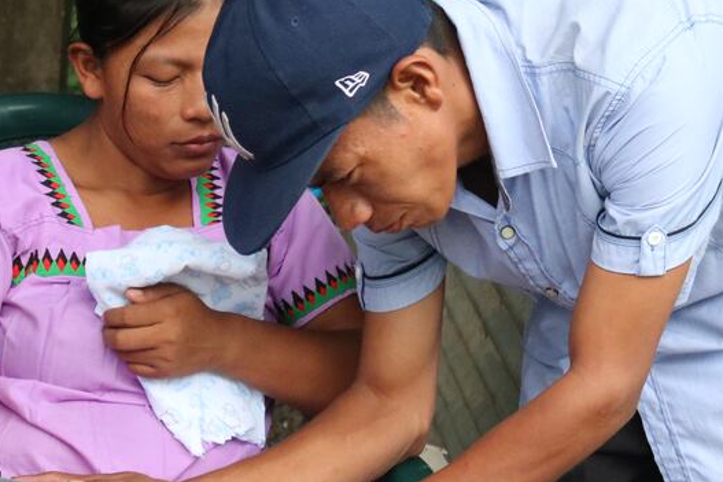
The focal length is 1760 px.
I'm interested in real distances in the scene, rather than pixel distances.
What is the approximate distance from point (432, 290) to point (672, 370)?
1.13 feet

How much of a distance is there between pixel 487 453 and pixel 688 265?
1.00 ft

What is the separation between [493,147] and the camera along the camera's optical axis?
1960 mm

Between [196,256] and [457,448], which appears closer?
[196,256]

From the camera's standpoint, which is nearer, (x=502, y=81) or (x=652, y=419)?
(x=502, y=81)

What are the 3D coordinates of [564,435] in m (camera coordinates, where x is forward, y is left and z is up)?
(1.92, -0.22, -0.21)

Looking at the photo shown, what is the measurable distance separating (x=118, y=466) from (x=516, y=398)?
3.65ft

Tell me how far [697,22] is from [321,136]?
1.57 feet

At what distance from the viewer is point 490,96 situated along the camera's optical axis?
193 centimetres

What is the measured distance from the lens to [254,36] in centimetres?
174

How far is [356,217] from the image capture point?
6.09ft

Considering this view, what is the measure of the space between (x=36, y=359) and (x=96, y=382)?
0.08 metres

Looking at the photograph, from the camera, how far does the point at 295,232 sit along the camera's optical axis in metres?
2.42

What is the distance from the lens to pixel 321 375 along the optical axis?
7.69 ft

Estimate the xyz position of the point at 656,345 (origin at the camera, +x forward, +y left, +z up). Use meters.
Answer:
(1.99, -0.34, -0.12)

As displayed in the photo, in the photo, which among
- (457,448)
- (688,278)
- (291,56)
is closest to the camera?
(291,56)

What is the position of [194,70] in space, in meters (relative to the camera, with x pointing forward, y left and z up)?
(2.27, 0.21, 0.21)

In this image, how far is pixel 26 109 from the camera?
8.58 feet

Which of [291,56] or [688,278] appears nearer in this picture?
[291,56]

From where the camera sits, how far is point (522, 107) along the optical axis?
196 cm

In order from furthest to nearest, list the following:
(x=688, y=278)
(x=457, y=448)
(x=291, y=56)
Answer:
(x=457, y=448) > (x=688, y=278) > (x=291, y=56)

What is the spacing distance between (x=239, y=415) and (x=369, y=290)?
0.26 meters

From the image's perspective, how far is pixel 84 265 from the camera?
7.41 feet
